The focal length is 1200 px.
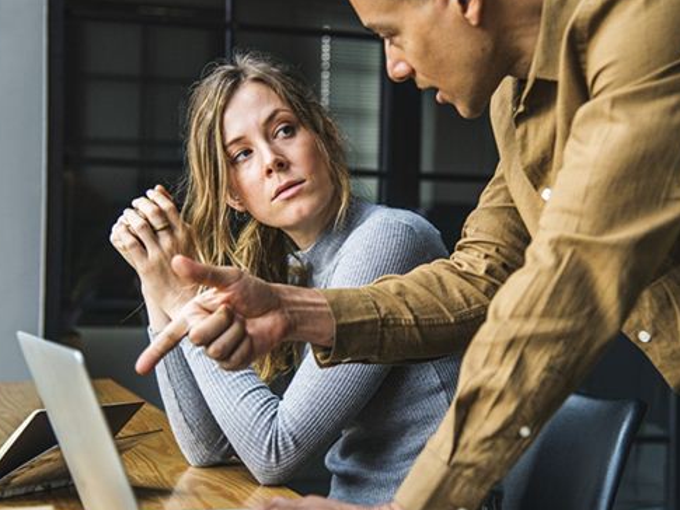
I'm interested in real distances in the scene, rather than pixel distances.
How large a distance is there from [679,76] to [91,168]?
3077 millimetres

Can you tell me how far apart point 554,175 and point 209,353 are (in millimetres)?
445

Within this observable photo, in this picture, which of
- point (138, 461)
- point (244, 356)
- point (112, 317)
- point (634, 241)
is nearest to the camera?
point (634, 241)

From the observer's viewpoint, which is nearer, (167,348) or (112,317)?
(167,348)

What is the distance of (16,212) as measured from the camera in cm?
377

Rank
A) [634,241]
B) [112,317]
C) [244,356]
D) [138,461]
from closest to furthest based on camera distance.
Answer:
[634,241] → [244,356] → [138,461] → [112,317]

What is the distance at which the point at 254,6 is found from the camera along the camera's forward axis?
4025 millimetres

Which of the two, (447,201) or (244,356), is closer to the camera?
(244,356)

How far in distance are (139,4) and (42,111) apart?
48cm

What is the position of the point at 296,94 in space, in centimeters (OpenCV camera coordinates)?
(-8, -30, 220)

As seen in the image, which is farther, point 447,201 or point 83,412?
point 447,201

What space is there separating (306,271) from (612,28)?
1107mm

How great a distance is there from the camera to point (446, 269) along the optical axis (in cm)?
152

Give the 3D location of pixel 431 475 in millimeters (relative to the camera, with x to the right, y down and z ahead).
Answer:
(79, 191, 1030)

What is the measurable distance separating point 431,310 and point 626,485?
3022mm

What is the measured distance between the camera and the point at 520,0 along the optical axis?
49.3 inches

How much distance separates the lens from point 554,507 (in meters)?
1.75

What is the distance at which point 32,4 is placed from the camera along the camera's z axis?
379cm

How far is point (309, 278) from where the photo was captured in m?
2.14

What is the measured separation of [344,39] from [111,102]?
0.82 meters

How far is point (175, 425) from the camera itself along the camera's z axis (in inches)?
75.8

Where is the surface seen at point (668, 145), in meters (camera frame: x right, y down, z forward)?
(0.29, -0.10, 1.06)

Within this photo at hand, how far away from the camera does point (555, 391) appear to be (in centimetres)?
104
